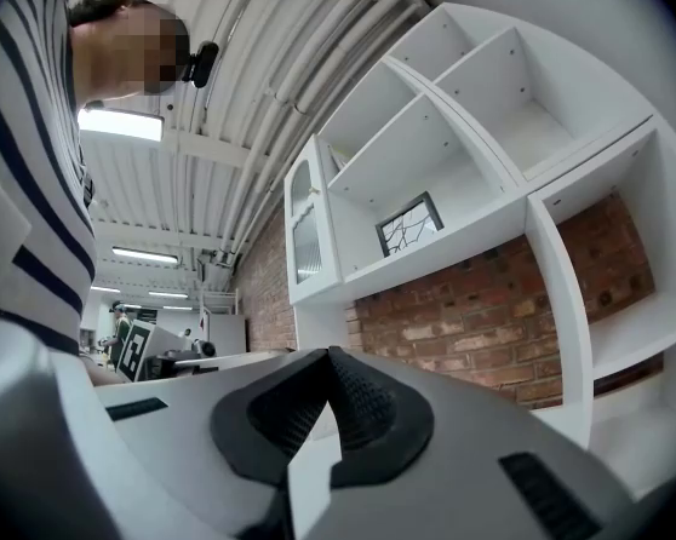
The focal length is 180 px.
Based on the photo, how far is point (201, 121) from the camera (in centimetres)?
108.0

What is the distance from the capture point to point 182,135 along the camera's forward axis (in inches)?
41.17

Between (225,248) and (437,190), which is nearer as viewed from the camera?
(437,190)

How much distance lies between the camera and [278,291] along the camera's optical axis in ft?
5.387

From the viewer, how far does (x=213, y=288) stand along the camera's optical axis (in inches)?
156.50

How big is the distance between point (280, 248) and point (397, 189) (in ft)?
4.284

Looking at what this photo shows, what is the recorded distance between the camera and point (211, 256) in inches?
125.20

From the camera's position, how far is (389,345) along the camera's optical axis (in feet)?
2.245

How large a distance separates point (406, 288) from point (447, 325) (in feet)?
0.621

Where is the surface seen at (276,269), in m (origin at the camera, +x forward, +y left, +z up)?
(1.700, 0.585, 0.002)

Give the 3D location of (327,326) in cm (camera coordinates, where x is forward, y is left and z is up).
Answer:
(72.5, 4.0, -22.7)

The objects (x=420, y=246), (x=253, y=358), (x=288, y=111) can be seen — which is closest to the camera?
(x=253, y=358)

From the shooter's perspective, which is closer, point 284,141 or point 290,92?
point 290,92

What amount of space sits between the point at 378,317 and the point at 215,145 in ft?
6.254

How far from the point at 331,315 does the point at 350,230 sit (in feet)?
1.208

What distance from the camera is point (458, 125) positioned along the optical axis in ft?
0.815

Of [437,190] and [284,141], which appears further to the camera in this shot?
[284,141]

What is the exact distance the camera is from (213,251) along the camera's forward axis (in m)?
3.172

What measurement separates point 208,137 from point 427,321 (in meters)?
2.121

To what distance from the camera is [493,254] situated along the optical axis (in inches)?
17.03

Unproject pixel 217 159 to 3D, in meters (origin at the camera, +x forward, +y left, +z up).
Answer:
(1.287, 1.080, 0.986)

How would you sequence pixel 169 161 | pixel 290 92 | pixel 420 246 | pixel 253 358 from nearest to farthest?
pixel 253 358 < pixel 420 246 < pixel 290 92 < pixel 169 161

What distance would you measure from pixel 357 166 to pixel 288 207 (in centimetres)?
40.1
